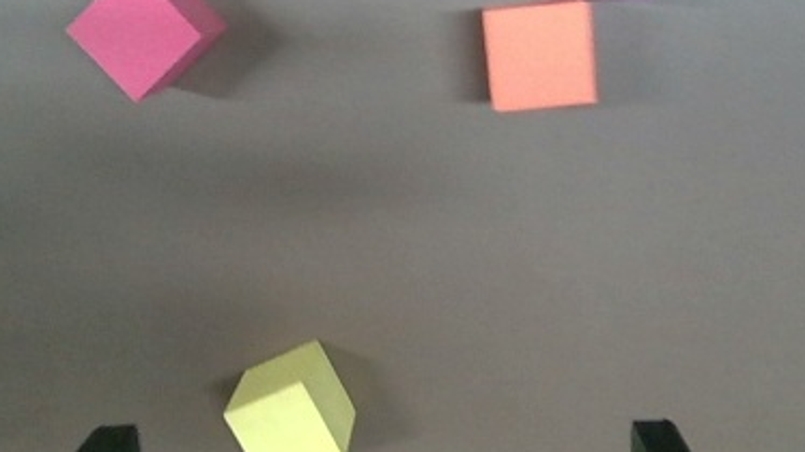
The pink block at (149, 24) is not as close as the yellow block at (289, 416) to which side edge of the photo, left or right?
right
In the camera image, is it false that the pink block at (149, 24) isn't on the yellow block at (289, 416)'s right?
no
With y measured upward from the image's bottom edge, which of the yellow block at (289, 416) or the pink block at (149, 24) comes first when sorting by y ascending?
the yellow block
